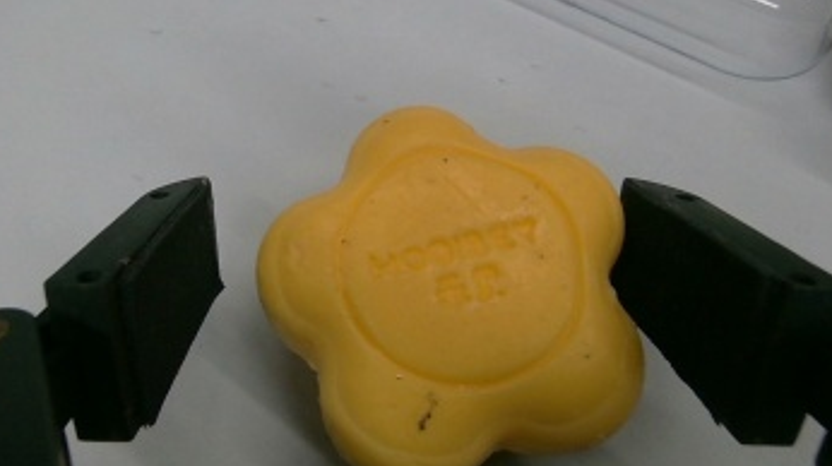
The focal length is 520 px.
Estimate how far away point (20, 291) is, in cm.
11.6
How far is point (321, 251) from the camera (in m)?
0.08
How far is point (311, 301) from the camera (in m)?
0.08
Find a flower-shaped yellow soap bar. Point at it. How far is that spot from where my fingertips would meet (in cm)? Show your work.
Where the fingertips would meet: pixel (408, 227), depth ≈ 11.2 cm
Flower-shaped yellow soap bar: pixel (436, 289), depth ≈ 7.8 cm
Ahead = object depth - fingertip depth = 7.8 - 11.2 = -3.4 cm
Right of the fingertips ≈ 0.2 cm
Down from the fingertips ≈ 0.7 cm
Straight-line distance = √(ahead² + right² + down²) = √((-3.4)² + 0.2² + 0.7²) = 3.5 cm
